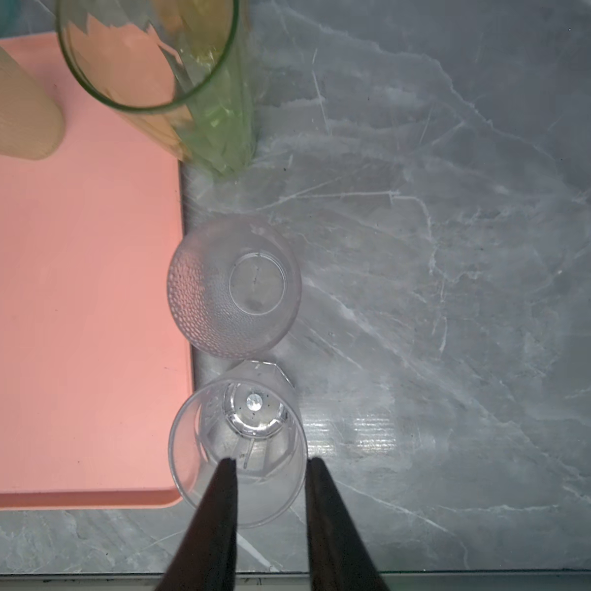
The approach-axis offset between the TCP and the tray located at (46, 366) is 173 mm.
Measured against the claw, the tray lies left.
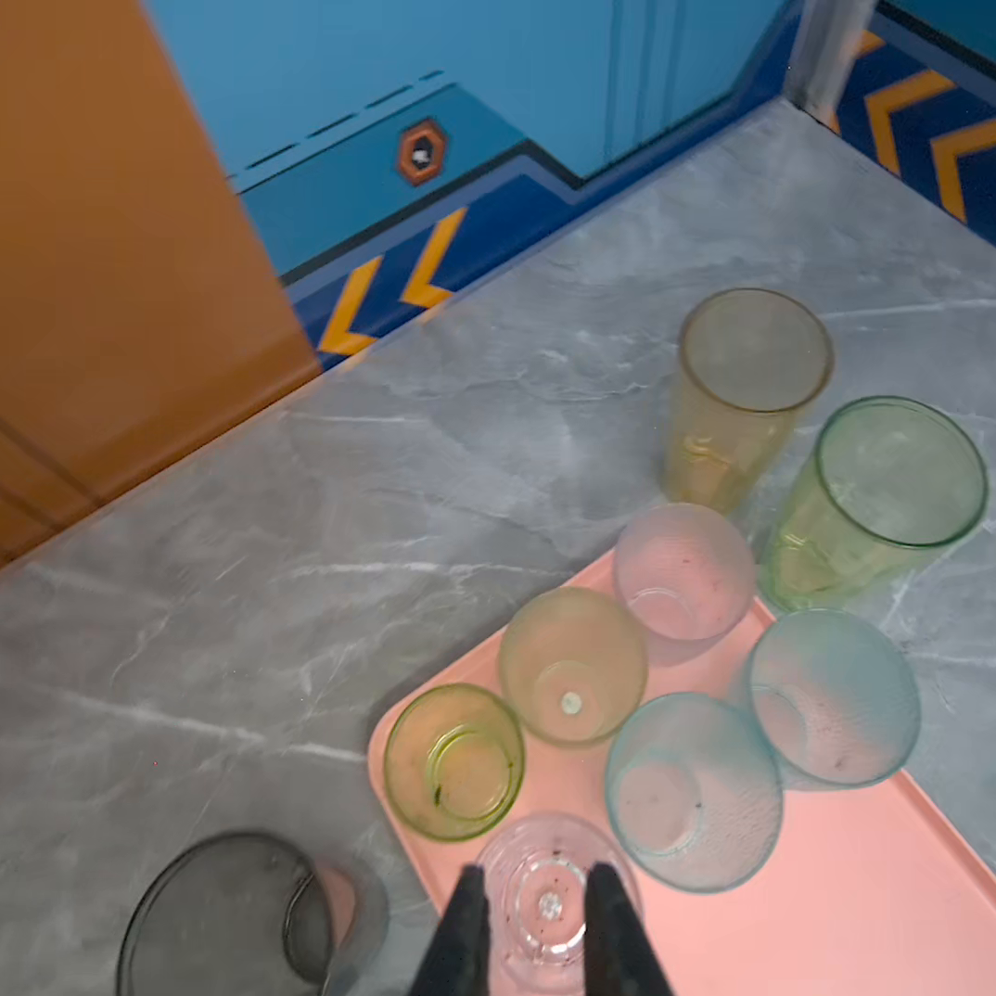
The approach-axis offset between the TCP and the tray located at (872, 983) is 143 mm.
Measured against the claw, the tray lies right.
